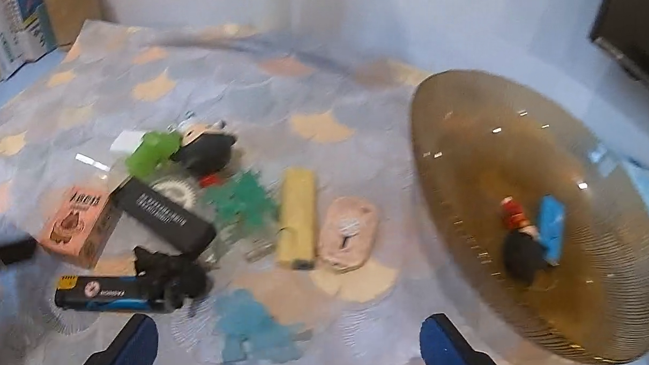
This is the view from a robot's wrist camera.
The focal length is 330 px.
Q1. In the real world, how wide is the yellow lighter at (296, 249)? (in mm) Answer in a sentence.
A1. The estimated width of the yellow lighter at (296, 249) is 24 millimeters.

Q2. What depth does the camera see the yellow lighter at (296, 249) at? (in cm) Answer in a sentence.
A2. The distance between the lens and the yellow lighter at (296, 249) is 20.4 centimeters.

